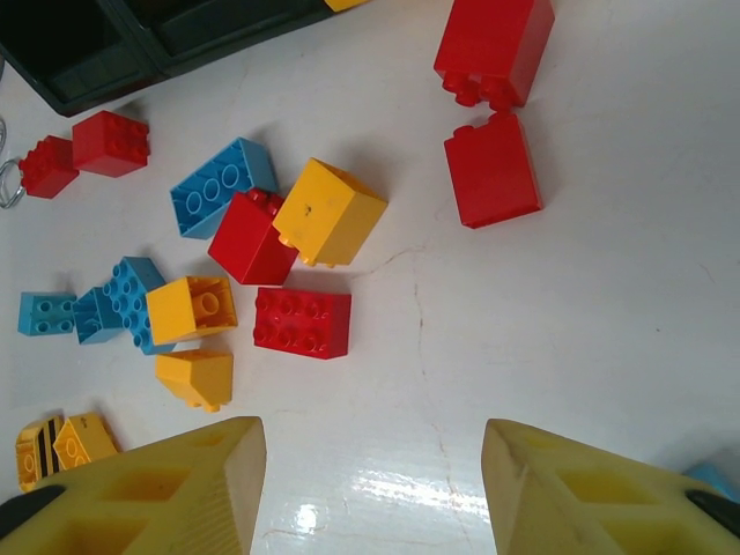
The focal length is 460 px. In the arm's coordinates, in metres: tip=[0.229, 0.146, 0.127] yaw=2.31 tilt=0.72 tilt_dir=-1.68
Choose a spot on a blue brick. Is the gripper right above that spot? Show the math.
Blue brick: pixel (239, 168)
Spot straight below the gripper: (507, 369)
Error right in the picture ≈ -0.138 m
Error up in the picture ≈ 0.102 m
Picture right, in the arm's axes = (cos(yaw), sin(yaw)) = (cos(2.31), sin(2.31)) = (-0.674, 0.739)
Picture up, in the arm's axes = (-sin(yaw), cos(yaw)) = (-0.739, -0.674)
Move = error right · picture right + error up · picture up = -0.138 · (-0.674, 0.739) + 0.102 · (-0.739, -0.674) = (0.018, -0.171) m
Target = tip + move = (0.229, 0.146) + (0.018, -0.171) = (0.247, -0.025) m
Length of the move = √(0.018² + (-0.171)²) = 0.172 m
Lined up (within 0.02 m)? 0.172 ≥ 0.02, so no
